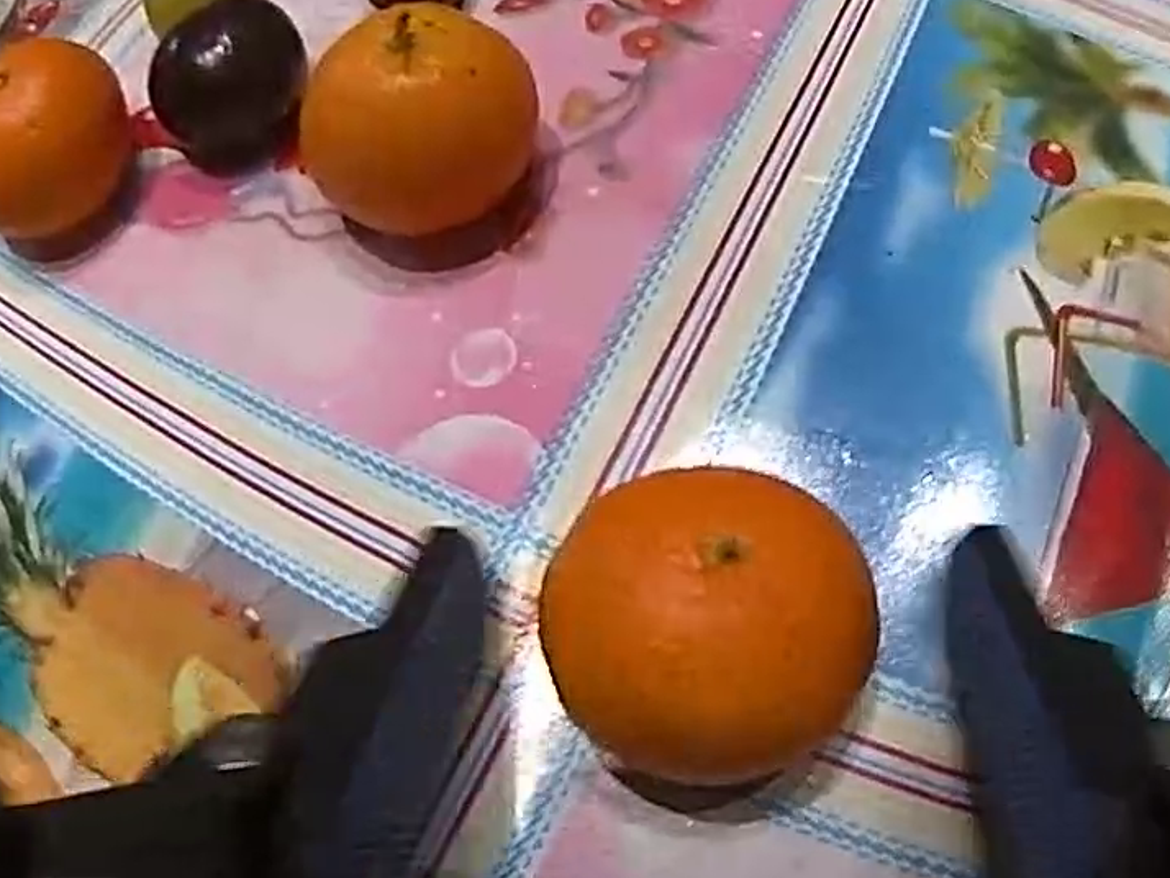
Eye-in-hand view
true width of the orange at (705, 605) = 3 cm
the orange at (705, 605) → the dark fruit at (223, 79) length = 12 cm
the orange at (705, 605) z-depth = 9 cm
